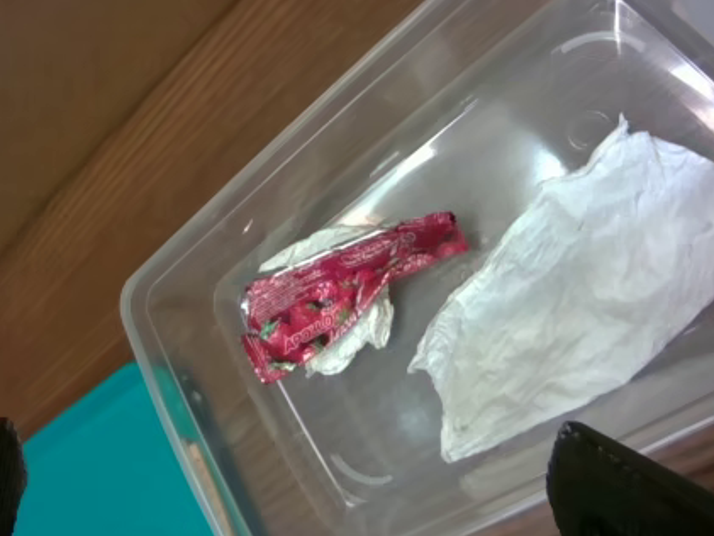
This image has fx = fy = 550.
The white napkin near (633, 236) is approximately 8.9 cm in width.
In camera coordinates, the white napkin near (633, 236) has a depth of 26.2 cm.
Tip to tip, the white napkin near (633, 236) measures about 17.5 cm.
